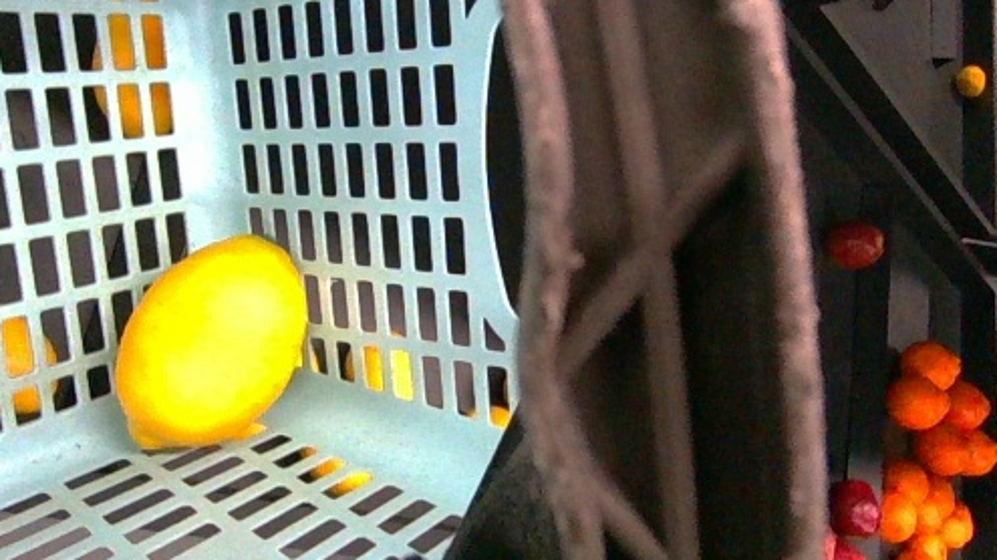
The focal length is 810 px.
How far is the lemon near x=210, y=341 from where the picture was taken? around 30cm
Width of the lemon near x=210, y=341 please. around 7cm
